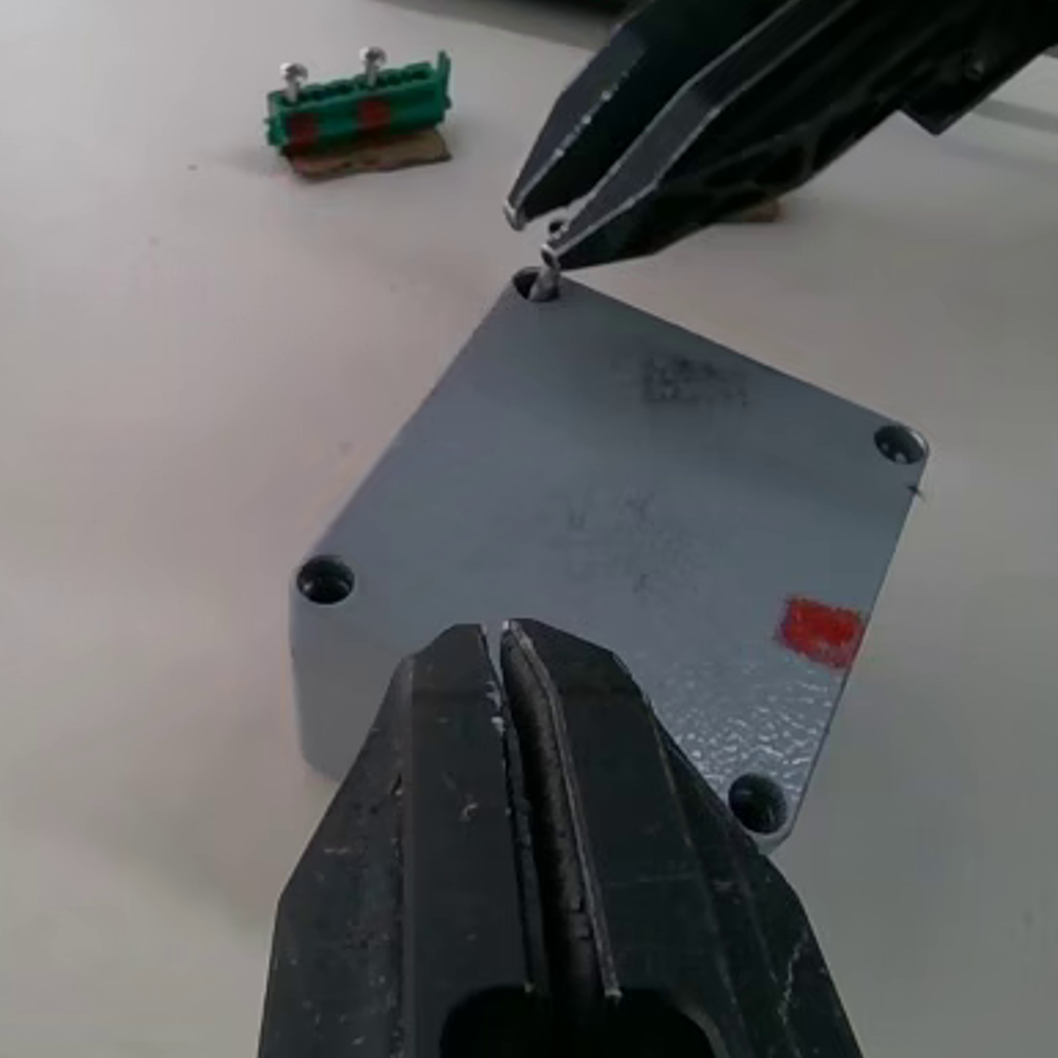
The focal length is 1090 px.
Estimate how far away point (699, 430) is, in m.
0.164
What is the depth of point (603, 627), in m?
0.143
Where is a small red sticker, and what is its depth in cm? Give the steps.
Position in the image: (820, 630)
Edges: (781, 621), (858, 643)
Size in the image = √((858 − 781)² + (643 − 621)²) = 80 px
Actual size ≈ 1.1 cm
Depth = focal length × actual size ÷ size in the image = 1090 × 1.1 ÷ 80 = 15.0 cm
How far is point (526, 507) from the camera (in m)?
0.154
